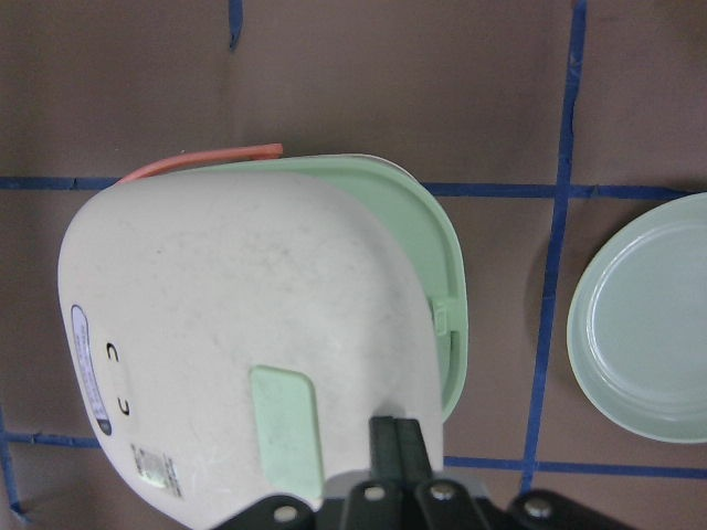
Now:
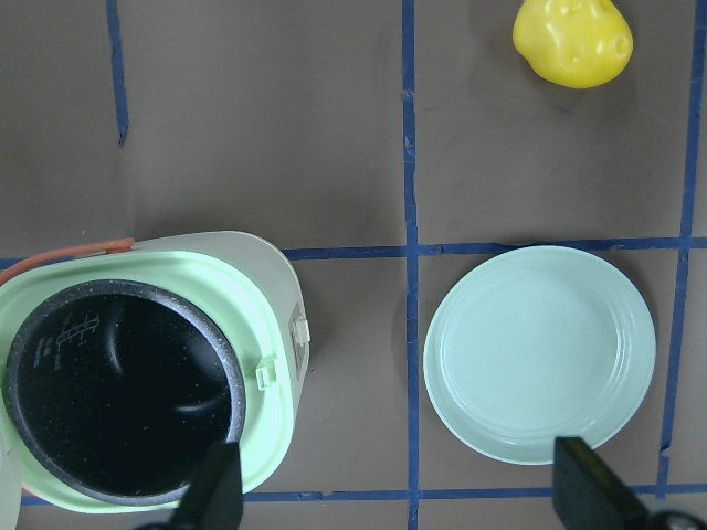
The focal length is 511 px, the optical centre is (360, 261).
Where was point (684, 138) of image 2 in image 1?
out of view
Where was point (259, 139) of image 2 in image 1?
[394, 48]
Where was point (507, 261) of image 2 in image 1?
[680, 209]
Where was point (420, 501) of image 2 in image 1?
[535, 473]
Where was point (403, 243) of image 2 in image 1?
[552, 182]
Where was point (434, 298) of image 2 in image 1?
[582, 248]
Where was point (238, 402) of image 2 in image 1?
hidden
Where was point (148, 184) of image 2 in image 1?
[260, 98]
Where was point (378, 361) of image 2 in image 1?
[506, 317]
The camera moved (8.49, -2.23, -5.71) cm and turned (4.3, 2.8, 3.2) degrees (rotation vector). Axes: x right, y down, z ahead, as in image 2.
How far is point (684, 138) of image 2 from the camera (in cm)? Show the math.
Same point in image 1: out of view, so can't triangulate
Estimated depth ≈ 43.1 cm
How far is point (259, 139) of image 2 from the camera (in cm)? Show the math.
Same point in image 1: (394, 48)
Lens distortion: small
Without the rotation = (394, 48) rotated by (-4.3, -2.8, -3.2) degrees = (358, 91)
Parallax in x = 358 − 259 = 99 px
Pixels from centre = 358 − 360 = -2 px
Depth = (focal length × move right − pixels from centre × move ahead) / parallax = (511 × 8.49 − (-2) × (-5.71)) / 99 = (4338.39 − 11.42) / 99 = 4326.97 / 99 = 43.7 cm
